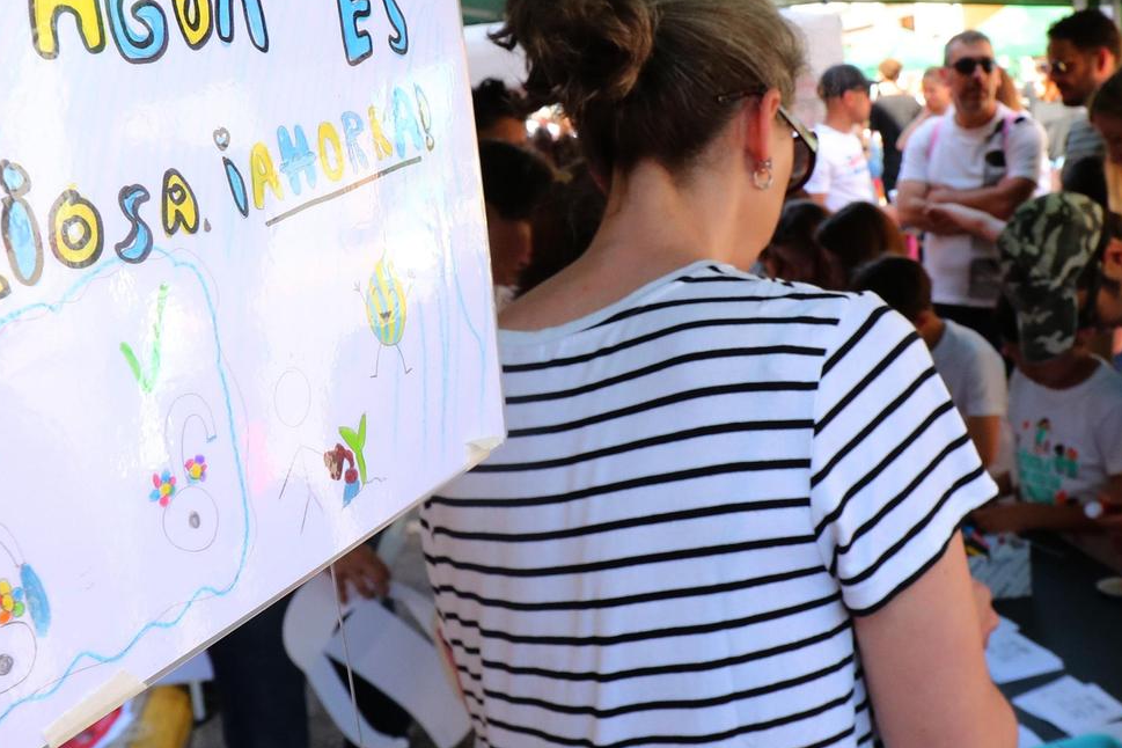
**Question:** how far away is the camouflage cap located at (1050, 270) from the camera in this shot
(Unit: inches) Round it. Return JSON.
**Answer:** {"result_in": 87}

**Question:** Depth estimate for the spot at (156, 214), please. (Unit: inches) Round it. Return JSON.
**Answer:** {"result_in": 32}

**Question:** Which would the camera see as farther away: the spot at (1070, 462) or the spot at (36, 81)? Return JSON.
**Answer:** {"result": "spot at (1070, 462)"}

**Question:** Camera distance of the spot at (195, 162) in inches? Round it. Return JSON.
**Answer:** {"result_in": 33}

**Question:** what's the real distance the camouflage cap located at (1050, 270) to the spot at (195, 162)
(Unit: inches) Round it. Return JSON.
**Answer:** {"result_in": 63}

